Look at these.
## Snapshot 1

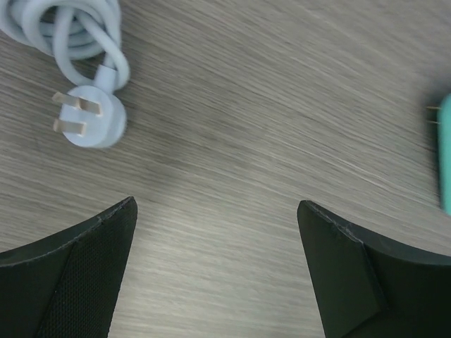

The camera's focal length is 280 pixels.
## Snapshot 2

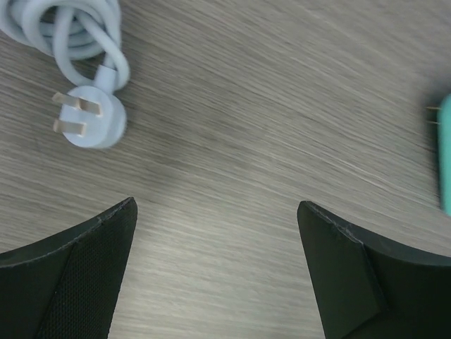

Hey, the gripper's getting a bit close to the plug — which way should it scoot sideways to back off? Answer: Right
